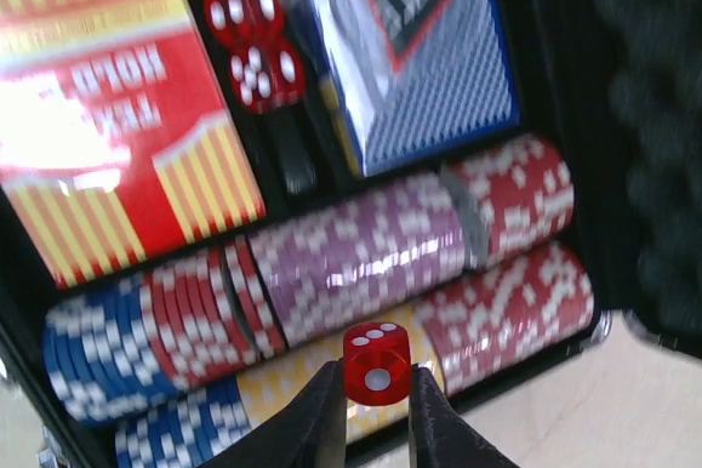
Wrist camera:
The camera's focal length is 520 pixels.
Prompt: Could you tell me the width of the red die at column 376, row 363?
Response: about 18 millimeters

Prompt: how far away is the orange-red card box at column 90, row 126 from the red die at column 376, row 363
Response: about 104 millimeters

